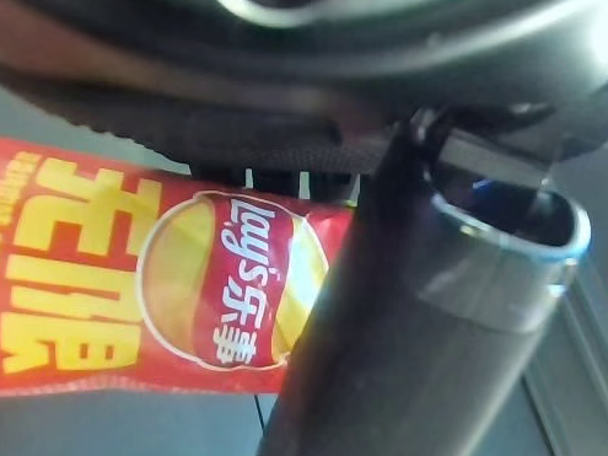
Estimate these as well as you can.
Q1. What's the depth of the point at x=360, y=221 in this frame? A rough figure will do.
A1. 6 centimeters.

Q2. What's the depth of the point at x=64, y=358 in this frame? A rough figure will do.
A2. 8 centimeters.

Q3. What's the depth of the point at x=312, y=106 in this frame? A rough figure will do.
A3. 5 centimeters.

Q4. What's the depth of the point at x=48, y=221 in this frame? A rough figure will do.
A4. 8 centimeters.

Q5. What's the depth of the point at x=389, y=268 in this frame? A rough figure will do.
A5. 6 centimeters.

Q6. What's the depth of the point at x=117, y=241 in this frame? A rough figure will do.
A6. 8 centimeters.

